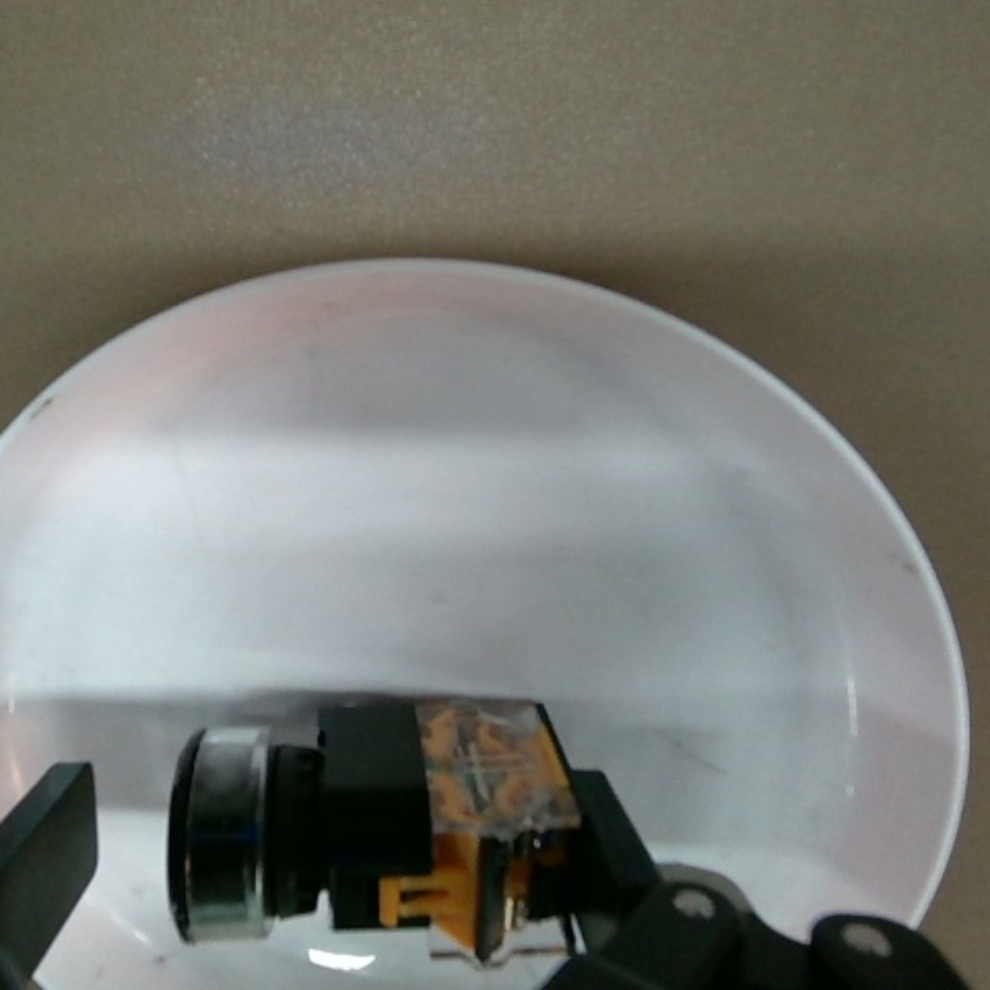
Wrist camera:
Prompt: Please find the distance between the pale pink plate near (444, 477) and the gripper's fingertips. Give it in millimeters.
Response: 70 mm

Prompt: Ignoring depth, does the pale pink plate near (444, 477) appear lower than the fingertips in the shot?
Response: Nope

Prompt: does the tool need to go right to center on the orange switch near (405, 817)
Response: Yep

